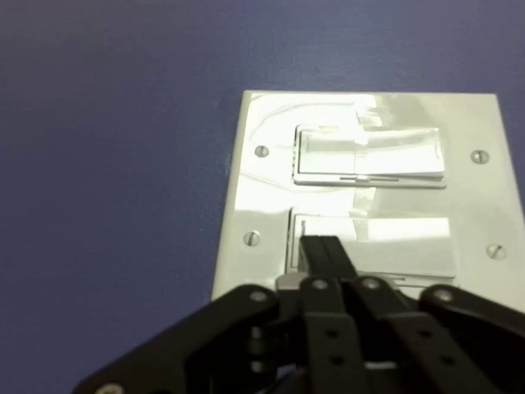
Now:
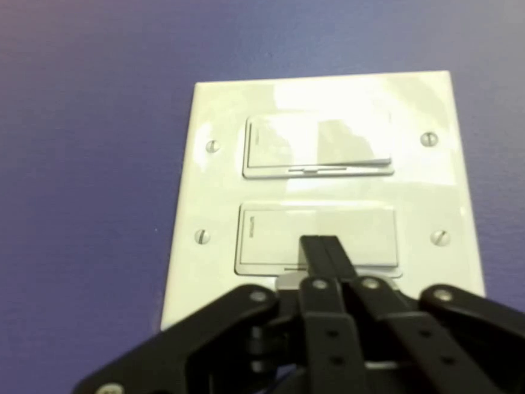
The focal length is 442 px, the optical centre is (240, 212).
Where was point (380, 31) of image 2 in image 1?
[426, 53]
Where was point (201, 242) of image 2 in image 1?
[250, 244]
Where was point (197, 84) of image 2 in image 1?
[246, 92]
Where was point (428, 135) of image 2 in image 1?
[479, 152]
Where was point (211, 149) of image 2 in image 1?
[260, 154]
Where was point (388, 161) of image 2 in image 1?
[440, 175]
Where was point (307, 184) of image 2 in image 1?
[359, 192]
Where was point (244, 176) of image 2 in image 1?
[295, 181]
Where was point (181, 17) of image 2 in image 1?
[228, 28]
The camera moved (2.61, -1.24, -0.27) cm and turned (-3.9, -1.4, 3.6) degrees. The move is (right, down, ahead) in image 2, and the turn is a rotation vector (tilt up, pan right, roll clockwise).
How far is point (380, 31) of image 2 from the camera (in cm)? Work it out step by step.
Match in image 1: (426, 53)
Lens distortion: small
With the camera's turn undone = (426, 53) rotated by (3.9, 1.4, -3.6) degrees = (433, 4)
Parallax in x = 433 - 380 = 53 px
Pixels from centre = 433 - 240 = 193 px
Depth = (focal length × move right - pixels from centre × move ahead) / parallax = (442 × 2.61 - 193 × (-0.27)) / 53 = (1153.62 - (-52.11)) / 53 = 1205.73 / 53 = 22.7 cm
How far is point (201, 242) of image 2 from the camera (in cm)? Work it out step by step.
Match in image 1: (250, 244)
Lens distortion: small
With the camera's turn undone = (250, 244) rotated by (3.9, 1.4, -3.6) degrees = (262, 213)
Parallax in x = 262 - 201 = 61 px
Pixels from centre = 262 - 240 = 22 px
Depth = (focal length × move right - pixels from centre × move ahead) / parallax = (442 × 2.61 - 22 × (-0.27)) / 61 = (1153.62 - (-5.94)) / 61 = 1159.56 / 61 = 19.0 cm
